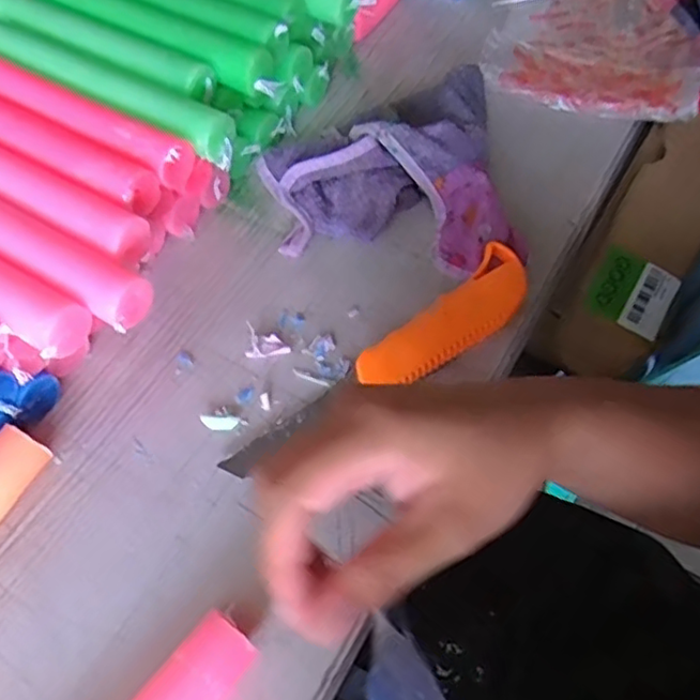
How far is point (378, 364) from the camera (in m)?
0.359
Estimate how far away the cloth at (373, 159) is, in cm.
42.9
